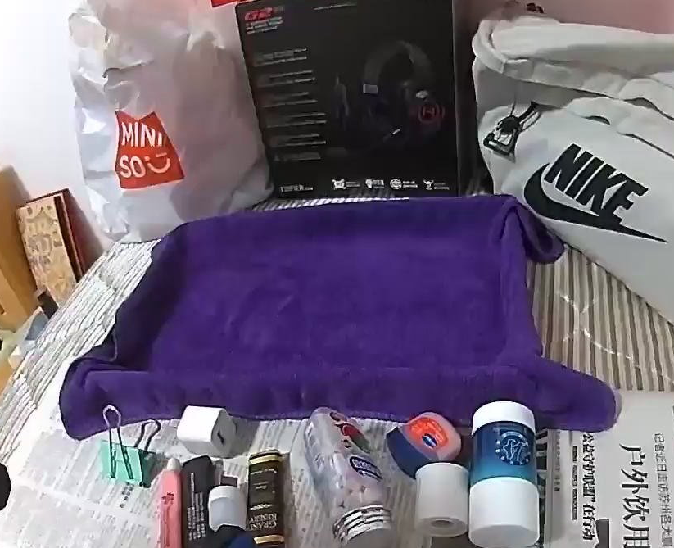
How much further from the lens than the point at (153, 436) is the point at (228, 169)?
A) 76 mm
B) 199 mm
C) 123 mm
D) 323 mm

B

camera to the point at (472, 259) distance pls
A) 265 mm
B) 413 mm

B

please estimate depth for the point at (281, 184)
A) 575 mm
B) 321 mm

A

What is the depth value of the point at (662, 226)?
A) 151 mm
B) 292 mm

B

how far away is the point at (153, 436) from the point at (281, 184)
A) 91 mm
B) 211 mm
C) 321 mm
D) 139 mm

C

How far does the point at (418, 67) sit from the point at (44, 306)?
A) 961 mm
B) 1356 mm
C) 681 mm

C

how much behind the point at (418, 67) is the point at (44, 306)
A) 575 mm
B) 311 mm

B

